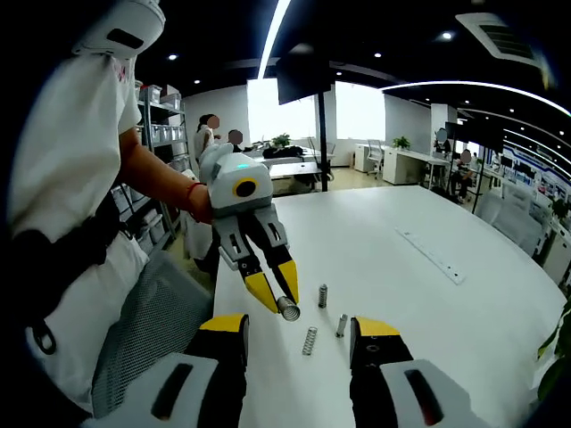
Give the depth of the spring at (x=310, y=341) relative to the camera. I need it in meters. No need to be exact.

0.28 m.

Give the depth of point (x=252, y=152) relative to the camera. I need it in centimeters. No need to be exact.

253 cm.

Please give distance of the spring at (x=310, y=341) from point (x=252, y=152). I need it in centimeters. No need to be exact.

266 cm.

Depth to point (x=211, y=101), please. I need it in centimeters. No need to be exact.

354 cm.

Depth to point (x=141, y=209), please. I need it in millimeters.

1582 mm.

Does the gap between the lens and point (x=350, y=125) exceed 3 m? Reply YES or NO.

YES.

